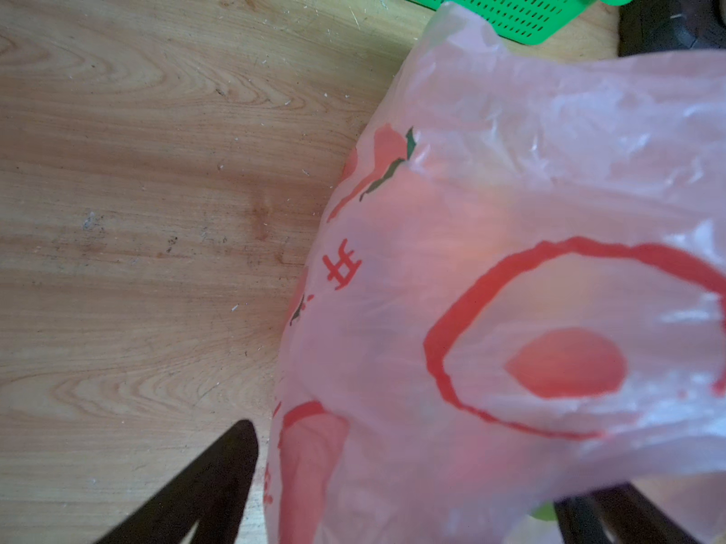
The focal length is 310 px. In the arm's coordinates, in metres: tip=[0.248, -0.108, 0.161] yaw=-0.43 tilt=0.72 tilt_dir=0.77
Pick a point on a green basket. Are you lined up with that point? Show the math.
Green basket: pixel (525, 21)
Where the gripper would land if it went straight down: (335, 373)
Offset right in the image ≈ 0.171 m
Offset up in the image ≈ 0.311 m
Image right, in the arm's axes = (cos(yaw), sin(yaw)) = (cos(-0.43), sin(-0.43)) = (0.909, -0.417)
Image up, in the arm's axes = (-sin(yaw), cos(yaw)) = (0.417, 0.909)
Move = offset right · image right + offset up · image up = 0.171 · (0.909, -0.417) + 0.311 · (0.417, 0.909) = (0.285, 0.211) m
Target = tip + move = (0.248, -0.108) + (0.285, 0.211) = (0.533, 0.103) m
Distance to move = √(0.285² + 0.211²) = 0.355 m
Lined up (within 0.02 m)? 0.355 ≥ 0.02, so no
